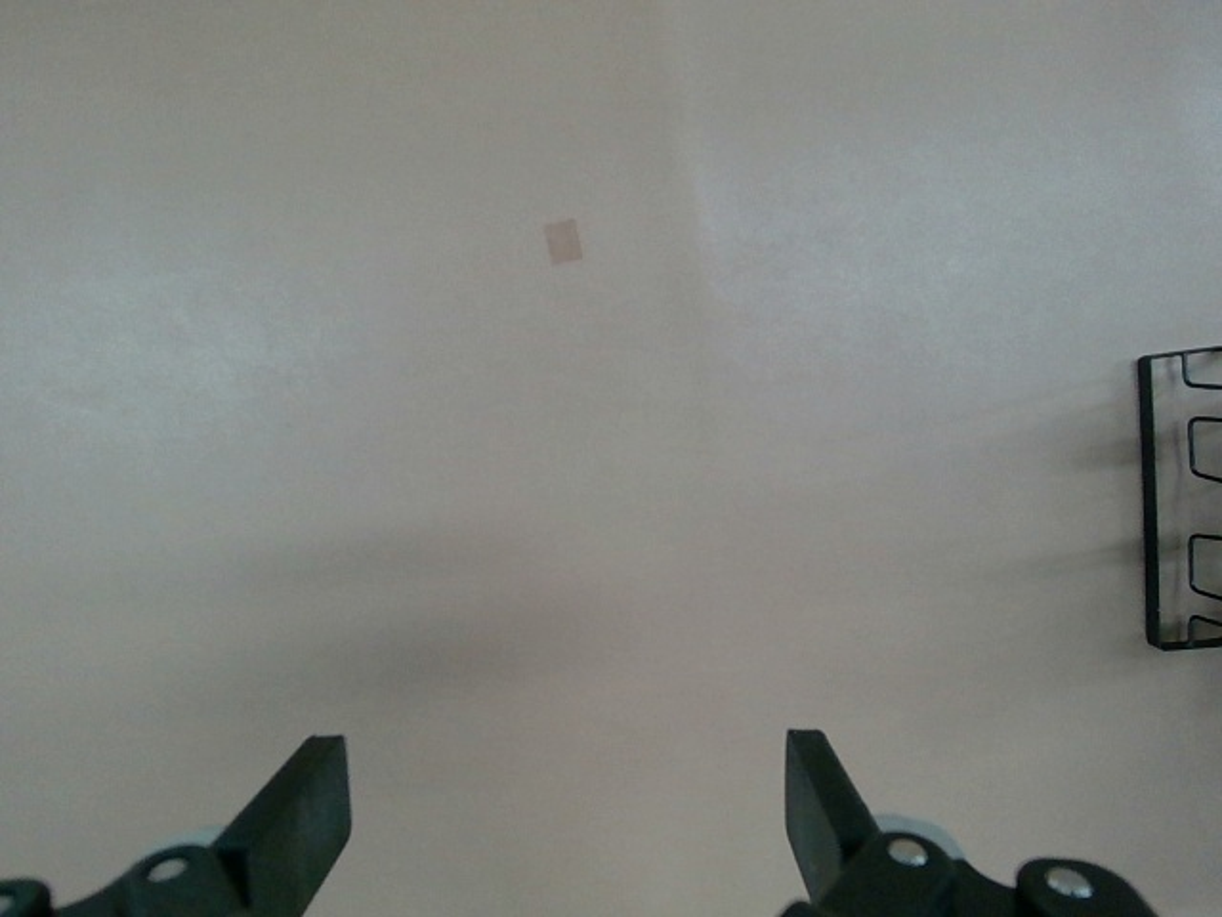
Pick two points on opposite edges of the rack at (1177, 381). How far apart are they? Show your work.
Real size ≈ 22.8 cm
Edges: (1179, 352), (1179, 648)
Apparent size = 648 − 352 = 296 px
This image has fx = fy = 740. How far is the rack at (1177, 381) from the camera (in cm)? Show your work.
Depth = focal length × real size ÷ apparent size = 740 × 22.8 ÷ 296 = 57.0 cm
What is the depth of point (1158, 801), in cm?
58.5
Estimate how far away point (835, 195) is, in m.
0.54
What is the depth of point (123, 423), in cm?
57.2
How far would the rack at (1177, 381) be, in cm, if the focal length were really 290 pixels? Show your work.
Depth = focal length × real size ÷ apparent size = 290 × 22.8 ÷ 296 = 22.3 cm
